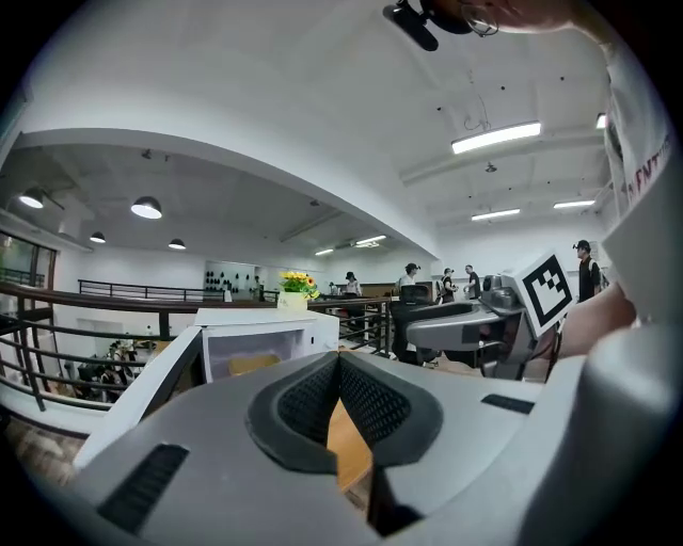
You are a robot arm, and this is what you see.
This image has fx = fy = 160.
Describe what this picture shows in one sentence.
A gripper with dark textured fingers is in front of a white open-fronted box, with a large white-walled room and people in the background.
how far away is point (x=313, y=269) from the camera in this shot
5.42 metres.
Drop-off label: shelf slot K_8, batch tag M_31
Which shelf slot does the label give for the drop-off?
Shelf slot K_8
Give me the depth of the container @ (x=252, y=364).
0.45 metres.
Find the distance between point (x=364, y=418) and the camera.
0.07 metres.
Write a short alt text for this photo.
A wide-angle view past a gray gripper toward a bright room with railings, hanging lamps and several people.
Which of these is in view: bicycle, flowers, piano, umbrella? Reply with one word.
Flowers
